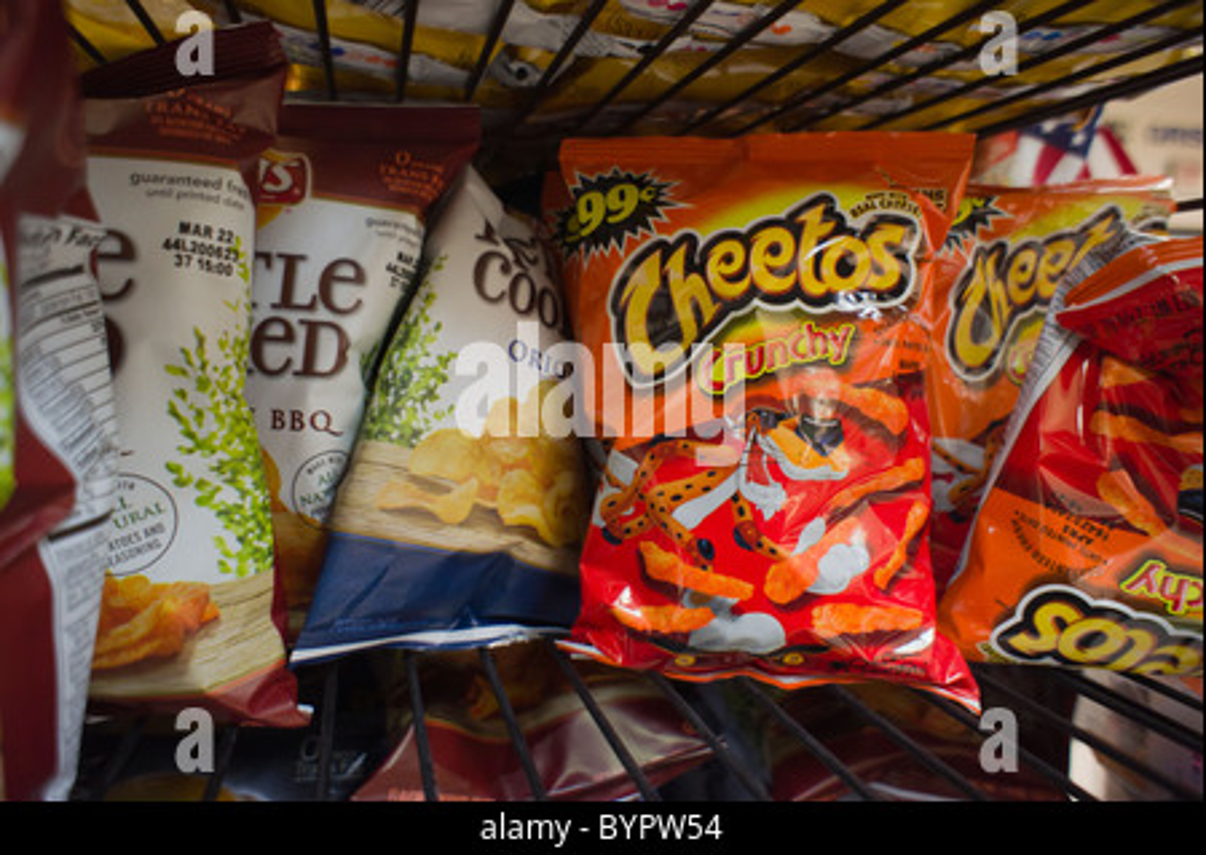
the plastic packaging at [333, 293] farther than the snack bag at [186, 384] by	5 cm
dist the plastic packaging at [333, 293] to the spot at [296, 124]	6 cm
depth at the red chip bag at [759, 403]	33 cm
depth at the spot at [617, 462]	34 cm
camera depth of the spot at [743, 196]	34 cm
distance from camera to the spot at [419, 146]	33 cm
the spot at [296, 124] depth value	32 cm
